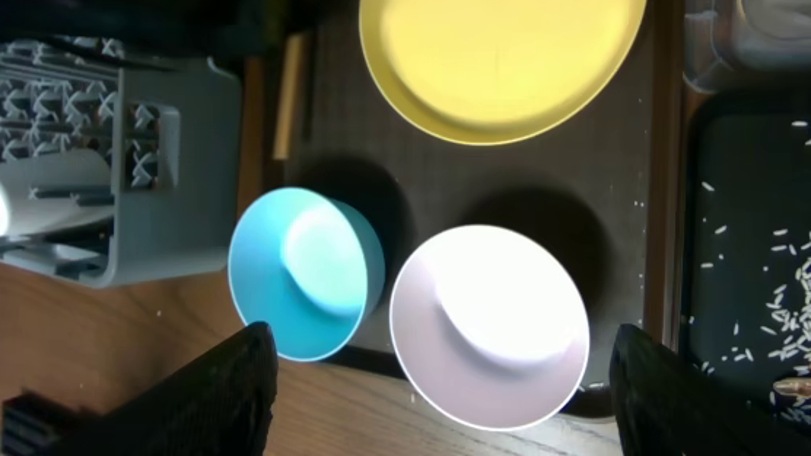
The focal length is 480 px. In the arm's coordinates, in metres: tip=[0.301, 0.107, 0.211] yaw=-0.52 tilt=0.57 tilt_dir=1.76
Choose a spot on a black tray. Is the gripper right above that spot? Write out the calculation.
Black tray: pixel (556, 187)
Spot straight below the gripper: (574, 246)
Gap right in the picture ≈ -0.012 m
Gap up in the picture ≈ 0.038 m
Picture right, in the arm's axes = (cos(yaw), sin(yaw)) = (cos(-0.52), sin(-0.52)) = (0.868, -0.497)
Picture up, in the arm's axes = (-sin(yaw), cos(yaw)) = (0.497, 0.868)
Move = gap right × picture right + gap up × picture up = -0.012 × (0.868, -0.497) + 0.038 × (0.497, 0.868) = (0.008, 0.039) m
Target = tip + move = (0.301, 0.107) + (0.008, 0.039) = (0.309, 0.146) m
Length of the move = √(0.008² + 0.039²) = 0.040 m
Lined up (within 0.02 m)? 0.040 ≥ 0.02, so no
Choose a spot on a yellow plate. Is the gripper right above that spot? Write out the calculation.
Yellow plate: pixel (502, 10)
Spot straight below the gripper: (574, 246)
Gap right in the picture ≈ -0.046 m
Gap up in the picture ≈ 0.153 m
Picture right, in the arm's axes = (cos(yaw), sin(yaw)) = (cos(-0.52), sin(-0.52)) = (0.868, -0.497)
Picture up, in the arm's axes = (-sin(yaw), cos(yaw)) = (0.497, 0.868)
Move = gap right × picture right + gap up × picture up = -0.046 × (0.868, -0.497) + 0.153 × (0.497, 0.868) = (0.036, 0.156) m
Target = tip + move = (0.301, 0.107) + (0.036, 0.156) = (0.337, 0.263) m
Length of the move = √(0.036² + 0.156²) = 0.160 m
Lined up (within 0.02 m)? 0.160 ≥ 0.02, so no
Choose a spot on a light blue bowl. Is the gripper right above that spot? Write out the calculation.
Light blue bowl: pixel (307, 276)
Spot straight below the gripper: (574, 246)
Gap right in the picture ≈ -0.205 m
Gap up in the picture ≈ -0.034 m
Picture right, in the arm's axes = (cos(yaw), sin(yaw)) = (cos(-0.52), sin(-0.52)) = (0.868, -0.497)
Picture up, in the arm's axes = (-sin(yaw), cos(yaw)) = (0.497, 0.868)
Move = gap right × picture right + gap up × picture up = -0.205 × (0.868, -0.497) + (-0.034) × (0.497, 0.868) = (-0.195, 0.072) m
Target = tip + move = (0.301, 0.107) + (-0.195, 0.072) = (0.106, 0.179) m
Length of the move = √((-0.195)² + 0.072²) = 0.208 m
Lined up (within 0.02 m)? 0.208 ≥ 0.02, so no
